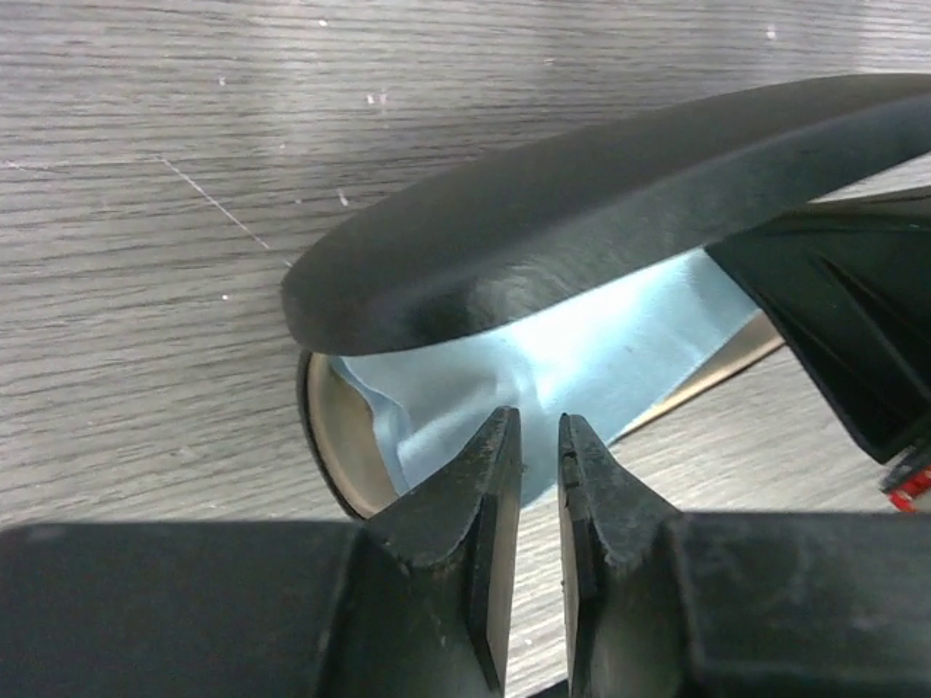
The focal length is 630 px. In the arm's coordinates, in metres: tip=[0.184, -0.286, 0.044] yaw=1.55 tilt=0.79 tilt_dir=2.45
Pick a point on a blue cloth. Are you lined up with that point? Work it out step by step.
Blue cloth: pixel (600, 349)
Spot straight below the gripper: (504, 407)
Offset right in the picture ~ 0.032 m
Offset up in the picture ~ 0.011 m
Picture right, in the arm's axes = (cos(yaw), sin(yaw)) = (cos(1.55), sin(1.55)) = (0.021, 1.000)
Picture up, in the arm's axes = (-sin(yaw), cos(yaw)) = (-1.000, 0.021)
Move = offset right * picture right + offset up * picture up = 0.032 * (0.021, 1.000) + 0.011 * (-1.000, 0.021) = (-0.010, 0.032) m
Goal = tip + move = (0.184, -0.286) + (-0.010, 0.032) = (0.174, -0.254) m
Length of the move = sqrt((-0.010)**2 + 0.032**2) = 0.034 m
Lined up (within 0.02 m)? 0.034 >= 0.02, so no
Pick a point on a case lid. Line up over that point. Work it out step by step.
Case lid: pixel (629, 189)
Spot straight below the gripper: (504, 407)
Offset right in the picture ~ -0.015 m (as if seen from straight overhead; perspective puts the point's pixel right of the landing spot)
Offset up in the picture ~ 0.057 m
Picture right, in the arm's axes = (cos(yaw), sin(yaw)) = (cos(1.55), sin(1.55)) = (0.021, 1.000)
Picture up, in the arm's axes = (-sin(yaw), cos(yaw)) = (-1.000, 0.021)
Move = offset right * picture right + offset up * picture up = -0.015 * (0.021, 1.000) + 0.057 * (-1.000, 0.021) = (-0.057, -0.014) m
Goal = tip + move = (0.184, -0.286) + (-0.057, -0.014) = (0.127, -0.300) m
Length of the move = sqrt((-0.057)**2 + (-0.014)**2) = 0.059 m
Lined up to begin with (within 0.02 m)? 0.059 >= 0.02, so no
